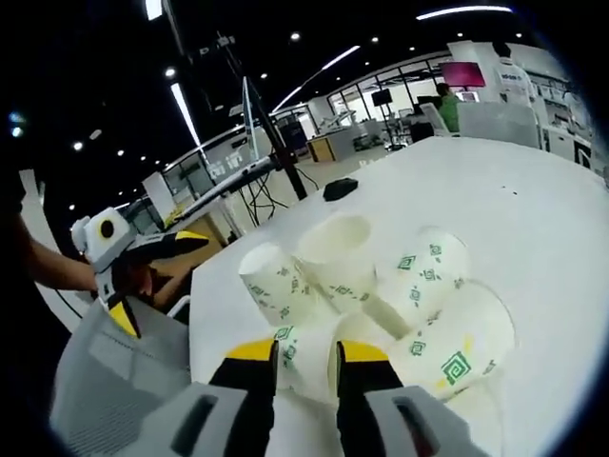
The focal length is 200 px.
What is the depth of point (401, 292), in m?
0.14
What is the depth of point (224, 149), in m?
4.91
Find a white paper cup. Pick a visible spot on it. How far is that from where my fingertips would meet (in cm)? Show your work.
Where the fingertips would meet: at (322, 327), depth ~ 12.8 cm
White paper cup: at (341, 261), depth ~ 15.4 cm
Forward = object depth - fingertip depth = 15.4 - 12.8 = 2.6 cm
Right of the fingertips ~ 1.6 cm
Down from the fingertips ~ -4.3 cm
Straight-line distance = sqrt(forward**2 + right**2 + down**2) = sqrt(2.6**2 + 1.6**2 + (-4.3)**2) = 5.3 cm
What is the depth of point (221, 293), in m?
0.34
